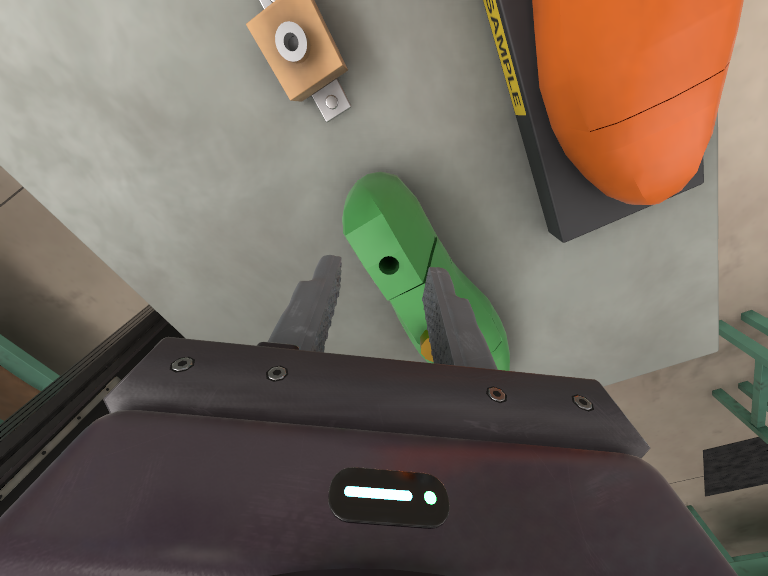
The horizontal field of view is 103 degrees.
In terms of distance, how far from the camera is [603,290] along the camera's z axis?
329 mm

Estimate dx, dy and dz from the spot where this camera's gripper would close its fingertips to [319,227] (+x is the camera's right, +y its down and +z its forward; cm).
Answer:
(-6.2, -5.3, 13.5)

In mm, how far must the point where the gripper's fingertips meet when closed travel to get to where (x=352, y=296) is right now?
177

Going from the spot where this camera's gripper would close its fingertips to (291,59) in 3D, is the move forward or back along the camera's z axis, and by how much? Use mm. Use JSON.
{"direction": "forward", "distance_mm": 35}

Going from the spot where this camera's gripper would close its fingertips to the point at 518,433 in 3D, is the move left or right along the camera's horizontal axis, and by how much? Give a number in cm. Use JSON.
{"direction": "right", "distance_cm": 2.8}

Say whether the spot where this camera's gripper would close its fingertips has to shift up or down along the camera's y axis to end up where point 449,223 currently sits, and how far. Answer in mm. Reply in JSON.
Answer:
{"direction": "up", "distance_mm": 56}

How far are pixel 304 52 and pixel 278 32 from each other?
1.8 centimetres

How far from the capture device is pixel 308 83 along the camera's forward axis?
0.214m

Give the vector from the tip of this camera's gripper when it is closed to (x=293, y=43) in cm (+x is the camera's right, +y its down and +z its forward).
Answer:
(-5.9, -15.5, 3.9)

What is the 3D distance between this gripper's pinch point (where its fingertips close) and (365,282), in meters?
0.165

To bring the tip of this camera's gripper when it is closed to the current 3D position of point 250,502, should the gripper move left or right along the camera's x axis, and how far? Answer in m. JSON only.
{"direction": "left", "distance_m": 0.020}

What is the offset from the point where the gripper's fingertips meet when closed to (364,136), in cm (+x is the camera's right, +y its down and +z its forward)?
(-1.6, -12.2, 9.5)

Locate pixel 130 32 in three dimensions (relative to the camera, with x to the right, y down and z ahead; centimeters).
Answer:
(-18.6, -18.8, 22.7)

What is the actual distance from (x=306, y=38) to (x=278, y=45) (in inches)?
0.73

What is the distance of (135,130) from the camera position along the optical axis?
0.259m

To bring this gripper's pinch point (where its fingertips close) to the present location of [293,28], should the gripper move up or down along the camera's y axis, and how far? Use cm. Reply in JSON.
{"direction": "up", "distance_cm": 15.6}

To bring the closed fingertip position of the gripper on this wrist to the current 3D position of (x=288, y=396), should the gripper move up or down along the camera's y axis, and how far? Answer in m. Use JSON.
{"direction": "down", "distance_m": 0.028}

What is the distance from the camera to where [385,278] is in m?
0.210

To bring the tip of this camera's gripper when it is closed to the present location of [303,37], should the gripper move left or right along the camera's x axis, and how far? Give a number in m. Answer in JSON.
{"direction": "left", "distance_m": 0.050}

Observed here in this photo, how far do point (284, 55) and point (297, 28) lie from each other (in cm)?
1.7
